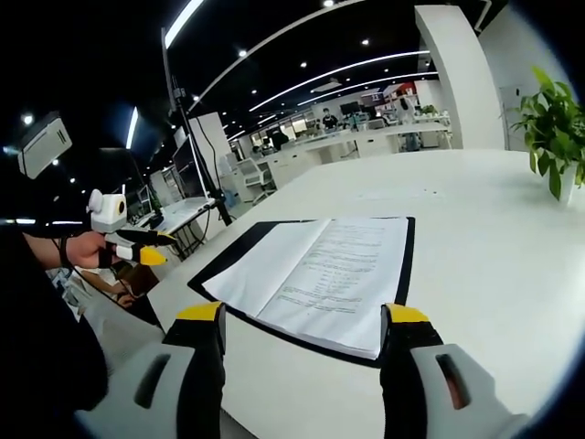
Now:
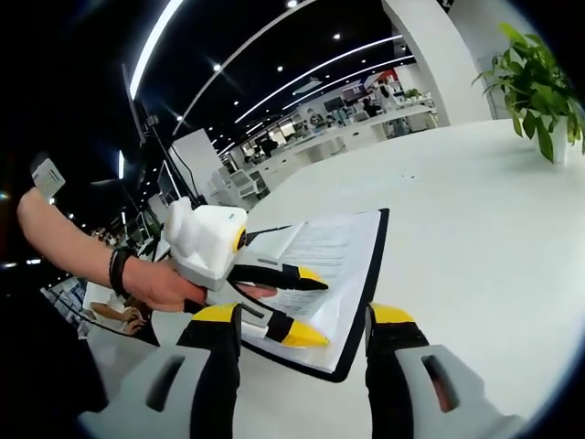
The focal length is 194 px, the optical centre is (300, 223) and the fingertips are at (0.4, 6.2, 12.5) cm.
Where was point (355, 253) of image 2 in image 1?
[387, 253]
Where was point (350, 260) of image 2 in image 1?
[383, 259]
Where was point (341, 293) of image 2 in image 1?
[378, 287]
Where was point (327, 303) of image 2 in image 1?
[365, 295]
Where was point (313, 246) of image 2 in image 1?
[344, 242]
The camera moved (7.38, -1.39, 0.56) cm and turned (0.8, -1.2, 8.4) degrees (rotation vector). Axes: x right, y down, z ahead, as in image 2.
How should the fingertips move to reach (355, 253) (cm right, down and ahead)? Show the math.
Match in image 1: (387, 253)
Lens distortion: too large to triangulate
Depth by eye ≈ 29.3 cm
Right of the camera ≈ 8.6 cm
Down from the camera ≈ 4.7 cm
Offset = (right, down, depth) − fingertips = (8.6, 4.7, 29.3) − (0.4, 6.2, 12.5) = (8.2, -1.5, 16.8) cm
Is that point where the fingertips would close? no
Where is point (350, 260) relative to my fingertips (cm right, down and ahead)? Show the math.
Match in image 1: (383, 259)
Lens distortion: too large to triangulate
Depth by eye ≈ 28.5 cm
Right of the camera ≈ 7.7 cm
Down from the camera ≈ 5.6 cm
Offset = (right, down, depth) − fingertips = (7.7, 5.6, 28.5) − (0.4, 6.2, 12.5) = (7.3, -0.6, 16.0) cm
Is that point where the fingertips would close? no
